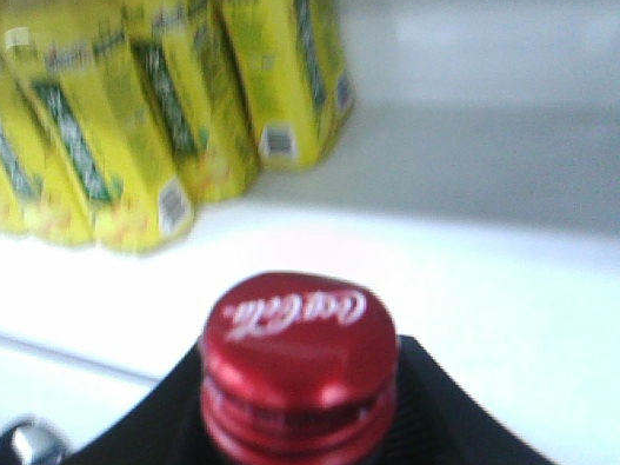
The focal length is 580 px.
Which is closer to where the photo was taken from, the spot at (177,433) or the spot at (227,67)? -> spot at (177,433)
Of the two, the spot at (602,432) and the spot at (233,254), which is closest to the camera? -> spot at (602,432)
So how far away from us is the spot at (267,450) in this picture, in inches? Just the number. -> 3.0
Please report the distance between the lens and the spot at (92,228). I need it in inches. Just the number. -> 16.0
